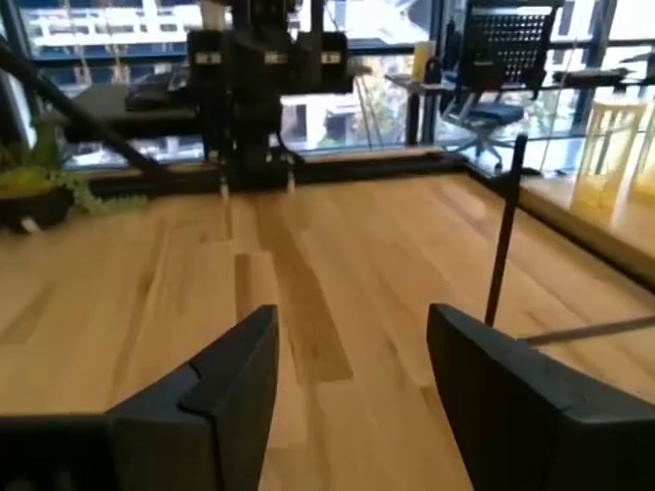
### From this vantage point, how far off is the spot at (519, 79)?
A. 1.26 metres
B. 4.24 metres
C. 0.68 metres
D. 2.31 metres
D

### From this vantage point, how far off is the spot at (17, 198)?
A. 0.98 metres
B. 0.54 metres
B

### From this vantage point, how far off is the spot at (599, 79)?
A. 2.47 metres
B. 1.56 metres
A

### From this vantage point, how far off is the spot at (171, 49)?
A. 0.47 metres
B. 1.73 metres
C. 3.31 metres
D. 0.90 metres
C

### From this vantage point, how far off is the spot at (42, 206)?
A. 0.30 metres
B. 0.57 metres
B

### From this vantage point, how far off is the spot at (350, 202)?
A. 0.41 metres
B. 0.15 metres
C. 0.67 metres
D. 0.24 metres
C

### Give the 3D distance separating the spot at (171, 49) and the spot at (17, 198).
A. 9.84 metres
B. 17.22 metres
C. 5.63 metres
D. 3.22 metres
D

### the camera and the spot at (63, 34) less than 7 metres apart?
A. No
B. Yes
B

